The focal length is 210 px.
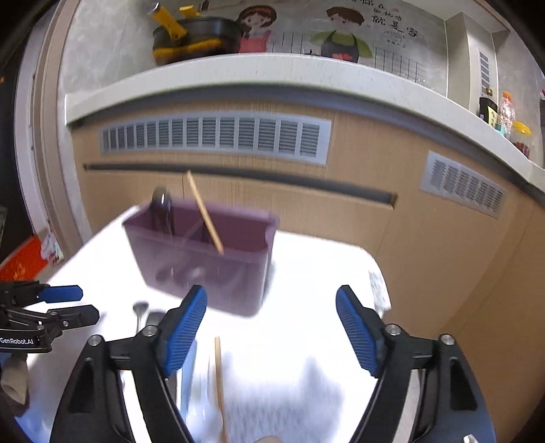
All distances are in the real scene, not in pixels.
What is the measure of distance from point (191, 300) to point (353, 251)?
0.35 meters

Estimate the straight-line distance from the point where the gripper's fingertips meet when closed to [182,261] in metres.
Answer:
0.12

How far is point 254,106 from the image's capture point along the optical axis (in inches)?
12.42

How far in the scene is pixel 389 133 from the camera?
28.9 cm

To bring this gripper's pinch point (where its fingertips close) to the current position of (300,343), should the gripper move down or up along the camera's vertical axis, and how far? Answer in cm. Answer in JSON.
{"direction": "down", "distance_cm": 9.4}

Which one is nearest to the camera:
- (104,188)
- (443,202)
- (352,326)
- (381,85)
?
(352,326)

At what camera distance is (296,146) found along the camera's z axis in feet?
1.11

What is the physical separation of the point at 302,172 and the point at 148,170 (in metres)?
0.36

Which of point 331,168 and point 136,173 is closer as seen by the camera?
point 331,168

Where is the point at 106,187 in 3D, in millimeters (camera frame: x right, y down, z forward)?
(-490, -128, 471)

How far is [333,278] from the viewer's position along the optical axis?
0.32 meters

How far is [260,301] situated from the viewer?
0.781ft

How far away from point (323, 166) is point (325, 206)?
0.253 ft

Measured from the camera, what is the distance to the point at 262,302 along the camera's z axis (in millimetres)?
267

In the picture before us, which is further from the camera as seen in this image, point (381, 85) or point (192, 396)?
point (381, 85)

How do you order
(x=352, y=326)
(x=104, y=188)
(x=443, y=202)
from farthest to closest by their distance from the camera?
(x=104, y=188)
(x=443, y=202)
(x=352, y=326)

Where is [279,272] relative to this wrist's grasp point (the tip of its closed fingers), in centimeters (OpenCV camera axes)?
(1.2, 2.7, 19.2)

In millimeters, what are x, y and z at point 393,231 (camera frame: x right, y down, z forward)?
(247, 1, 374)

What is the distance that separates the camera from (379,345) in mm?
65

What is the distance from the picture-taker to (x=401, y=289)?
0.44 meters

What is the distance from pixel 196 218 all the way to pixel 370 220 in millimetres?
312

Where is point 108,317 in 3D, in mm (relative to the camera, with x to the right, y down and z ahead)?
(-217, 116, 200)

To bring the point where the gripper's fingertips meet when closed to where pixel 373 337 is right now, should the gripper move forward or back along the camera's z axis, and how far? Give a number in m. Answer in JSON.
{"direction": "back", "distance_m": 0.060}

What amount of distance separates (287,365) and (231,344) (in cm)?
6.8

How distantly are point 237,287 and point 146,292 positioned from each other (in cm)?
15.0

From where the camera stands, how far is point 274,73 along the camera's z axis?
0.26 metres
